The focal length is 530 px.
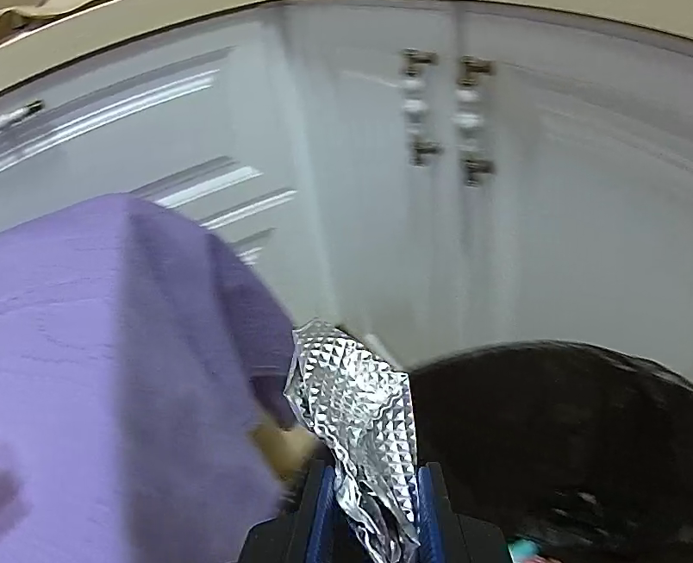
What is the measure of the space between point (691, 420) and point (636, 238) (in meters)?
0.138

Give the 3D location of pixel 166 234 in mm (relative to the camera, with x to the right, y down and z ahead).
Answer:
(-158, -44, 452)

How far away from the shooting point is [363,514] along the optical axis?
10.6 centimetres

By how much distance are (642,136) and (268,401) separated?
20.65 inches

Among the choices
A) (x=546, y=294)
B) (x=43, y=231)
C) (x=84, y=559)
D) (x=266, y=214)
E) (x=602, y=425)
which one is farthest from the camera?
(x=266, y=214)

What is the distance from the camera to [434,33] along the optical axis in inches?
17.48

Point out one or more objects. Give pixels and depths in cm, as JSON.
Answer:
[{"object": "black bin", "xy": [619, 448], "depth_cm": 30.0}]

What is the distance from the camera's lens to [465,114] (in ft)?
1.388

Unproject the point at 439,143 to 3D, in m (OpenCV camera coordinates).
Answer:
(0.088, -0.135, 0.500)

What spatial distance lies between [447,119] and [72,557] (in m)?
0.446

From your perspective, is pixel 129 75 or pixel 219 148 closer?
pixel 129 75

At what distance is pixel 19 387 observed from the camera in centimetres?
23.6

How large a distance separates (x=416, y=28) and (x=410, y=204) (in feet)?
0.699

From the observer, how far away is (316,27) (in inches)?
25.26

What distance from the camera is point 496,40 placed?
0.382 meters

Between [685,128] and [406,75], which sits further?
[406,75]

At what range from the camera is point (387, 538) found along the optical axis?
0.103 metres

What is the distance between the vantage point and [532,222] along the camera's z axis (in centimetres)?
43.7
